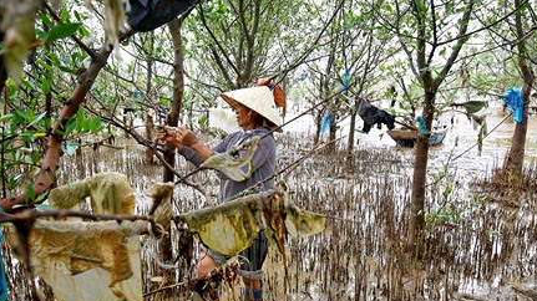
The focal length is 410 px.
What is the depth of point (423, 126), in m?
3.58
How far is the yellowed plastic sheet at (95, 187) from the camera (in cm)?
117.7
